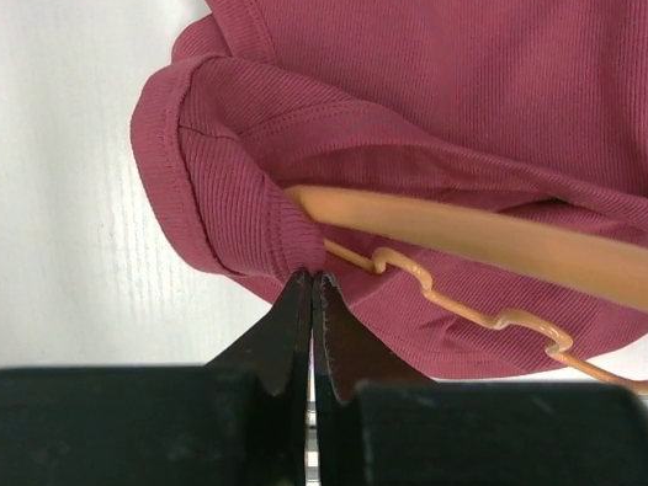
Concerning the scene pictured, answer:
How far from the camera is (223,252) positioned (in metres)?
0.155

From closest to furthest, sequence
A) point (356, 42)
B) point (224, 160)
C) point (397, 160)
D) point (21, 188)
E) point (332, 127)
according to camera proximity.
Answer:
point (224, 160), point (332, 127), point (397, 160), point (356, 42), point (21, 188)

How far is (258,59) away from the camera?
221mm

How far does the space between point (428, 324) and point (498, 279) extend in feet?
0.147

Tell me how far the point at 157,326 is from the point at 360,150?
0.150 meters

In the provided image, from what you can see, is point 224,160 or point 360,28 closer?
point 224,160

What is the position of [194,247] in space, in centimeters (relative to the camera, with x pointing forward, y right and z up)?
(15.7, -4.3, -0.2)

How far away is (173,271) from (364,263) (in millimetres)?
124

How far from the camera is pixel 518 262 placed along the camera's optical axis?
11.6 centimetres

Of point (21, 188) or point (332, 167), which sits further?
point (21, 188)

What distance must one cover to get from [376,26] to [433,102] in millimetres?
45

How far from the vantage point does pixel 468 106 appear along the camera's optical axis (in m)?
0.228

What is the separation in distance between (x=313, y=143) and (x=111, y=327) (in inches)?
6.42

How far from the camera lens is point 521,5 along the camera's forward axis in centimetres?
21.6

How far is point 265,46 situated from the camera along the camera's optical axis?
22.0 cm

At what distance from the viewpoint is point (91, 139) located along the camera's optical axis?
0.243 m

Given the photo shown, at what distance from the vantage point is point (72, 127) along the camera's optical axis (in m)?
0.242

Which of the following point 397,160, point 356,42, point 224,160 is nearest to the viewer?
point 224,160

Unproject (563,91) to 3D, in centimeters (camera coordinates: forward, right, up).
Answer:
(21.9, 10.9, 6.9)

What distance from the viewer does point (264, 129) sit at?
0.598 feet

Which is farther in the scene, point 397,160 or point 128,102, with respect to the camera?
point 128,102

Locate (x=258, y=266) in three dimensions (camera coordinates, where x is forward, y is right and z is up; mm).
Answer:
(153, -21, -7)

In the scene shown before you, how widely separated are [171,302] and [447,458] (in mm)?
247
